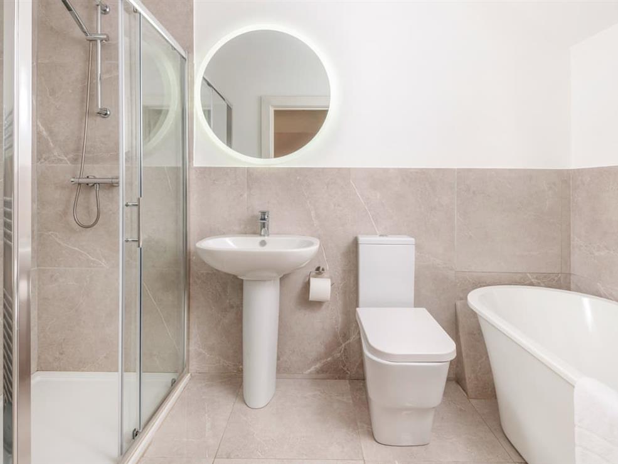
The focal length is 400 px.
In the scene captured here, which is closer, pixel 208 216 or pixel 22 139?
pixel 22 139

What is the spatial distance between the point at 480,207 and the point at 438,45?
0.92 meters

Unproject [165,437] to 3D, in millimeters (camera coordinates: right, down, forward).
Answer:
(-606, 869, 1697)

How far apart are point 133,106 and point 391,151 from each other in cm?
133

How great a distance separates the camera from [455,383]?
2.26 metres

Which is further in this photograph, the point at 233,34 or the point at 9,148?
the point at 233,34

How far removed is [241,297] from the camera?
230 centimetres

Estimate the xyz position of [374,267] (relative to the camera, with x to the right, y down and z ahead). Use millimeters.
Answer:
(353, 188, 2153)

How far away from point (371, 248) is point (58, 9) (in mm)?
2019

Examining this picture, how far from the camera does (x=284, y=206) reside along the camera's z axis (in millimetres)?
2258

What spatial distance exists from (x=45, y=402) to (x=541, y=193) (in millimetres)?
2753

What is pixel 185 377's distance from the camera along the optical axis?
7.30 ft

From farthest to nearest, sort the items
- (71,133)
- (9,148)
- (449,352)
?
(71,133), (449,352), (9,148)

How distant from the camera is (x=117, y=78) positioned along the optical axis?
168 cm

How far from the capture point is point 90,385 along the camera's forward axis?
2.09m

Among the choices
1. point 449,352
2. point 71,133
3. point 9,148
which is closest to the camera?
point 9,148

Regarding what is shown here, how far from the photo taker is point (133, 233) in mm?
1578

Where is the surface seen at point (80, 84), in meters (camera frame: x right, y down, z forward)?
(-1.16, -0.75, 2.03)

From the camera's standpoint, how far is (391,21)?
2215mm

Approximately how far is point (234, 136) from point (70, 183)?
0.88m

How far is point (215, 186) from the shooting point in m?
2.27

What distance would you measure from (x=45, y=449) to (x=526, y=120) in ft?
9.00

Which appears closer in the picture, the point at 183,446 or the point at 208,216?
the point at 183,446
